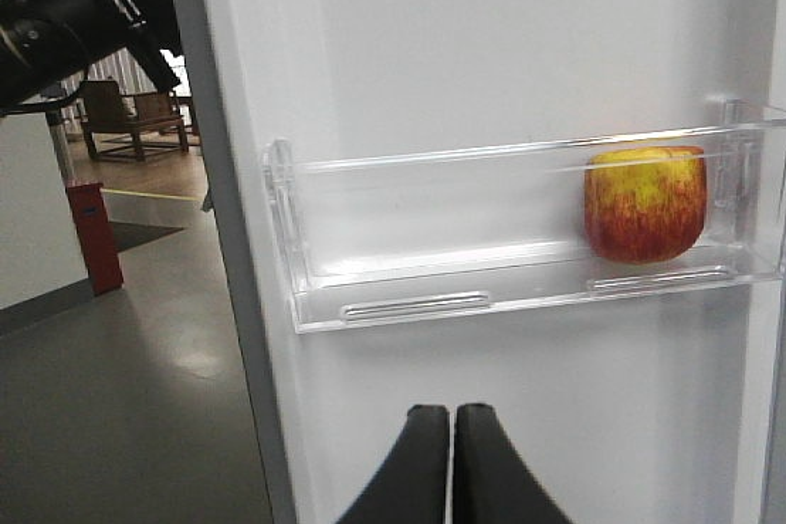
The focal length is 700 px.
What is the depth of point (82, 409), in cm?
247.8
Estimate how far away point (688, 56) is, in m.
0.401
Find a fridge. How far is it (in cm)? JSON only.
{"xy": [405, 117], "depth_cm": 39.4}
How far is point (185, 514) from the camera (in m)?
1.887
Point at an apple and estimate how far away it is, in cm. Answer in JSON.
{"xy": [644, 199], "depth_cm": 36.9}
